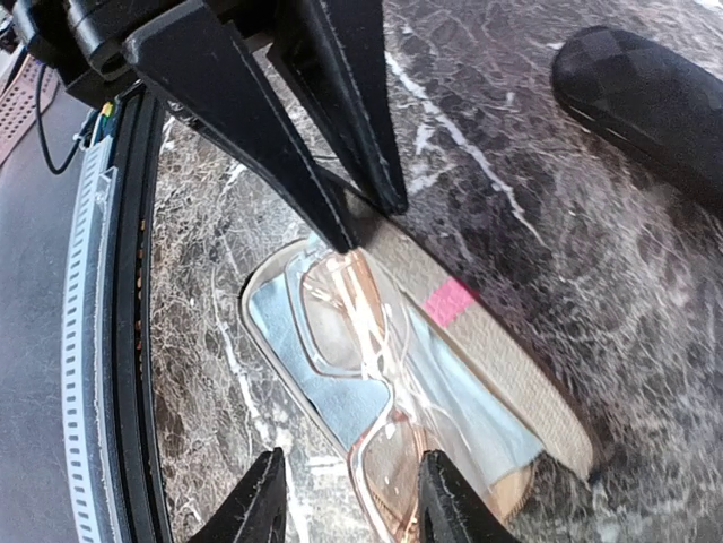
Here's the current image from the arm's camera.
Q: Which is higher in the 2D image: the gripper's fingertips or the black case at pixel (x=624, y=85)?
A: the black case at pixel (x=624, y=85)
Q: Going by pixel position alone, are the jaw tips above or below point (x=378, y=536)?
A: above
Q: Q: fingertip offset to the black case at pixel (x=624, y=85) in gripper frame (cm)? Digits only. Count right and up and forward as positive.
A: [12.5, 10.7, 9.6]
